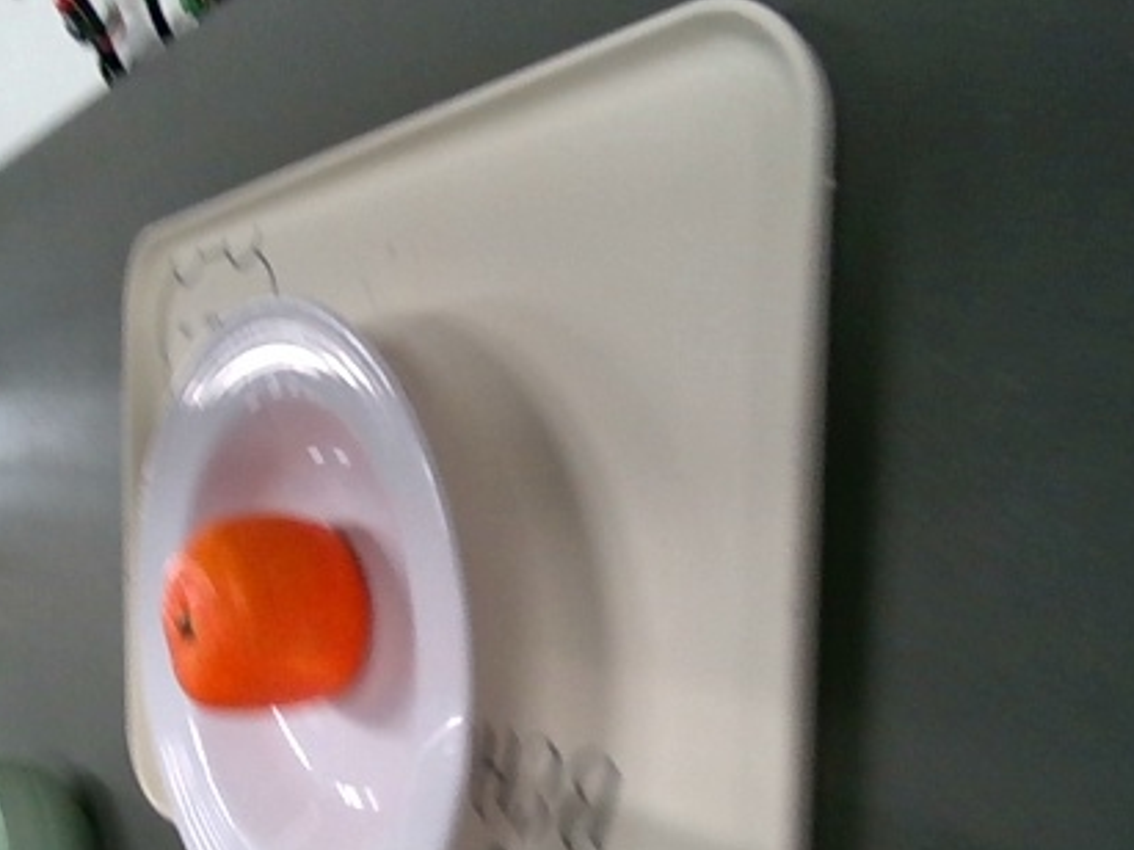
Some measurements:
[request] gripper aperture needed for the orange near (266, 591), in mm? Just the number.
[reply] 67
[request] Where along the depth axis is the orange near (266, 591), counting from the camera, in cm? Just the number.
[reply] 33.2
